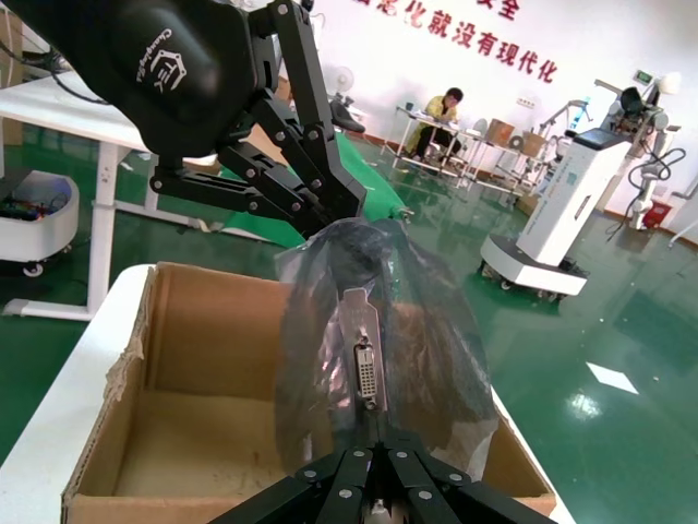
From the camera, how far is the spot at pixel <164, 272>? 41.2 centimeters.
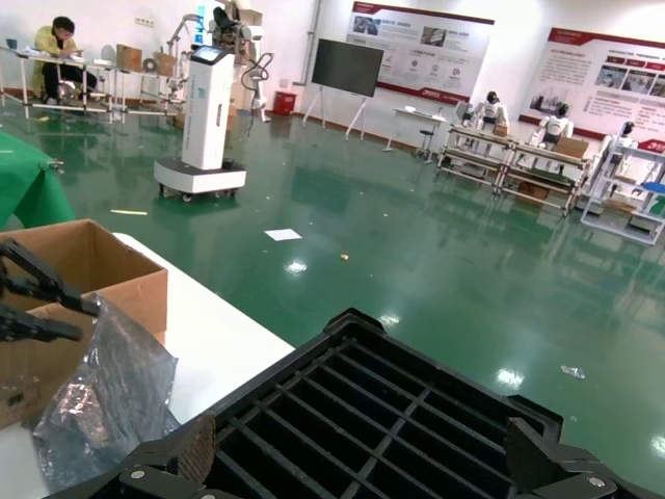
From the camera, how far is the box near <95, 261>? 77.3 centimeters.
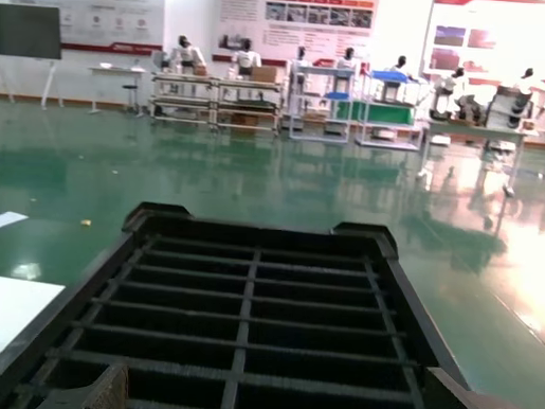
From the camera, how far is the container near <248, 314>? 40.6 centimeters.
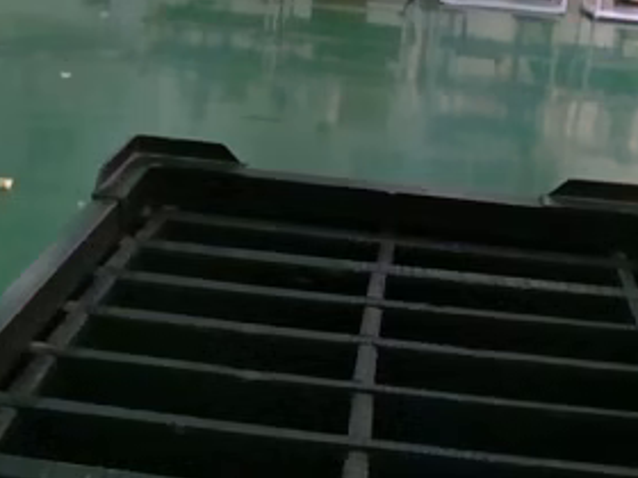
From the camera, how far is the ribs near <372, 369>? 41.7 centimeters.
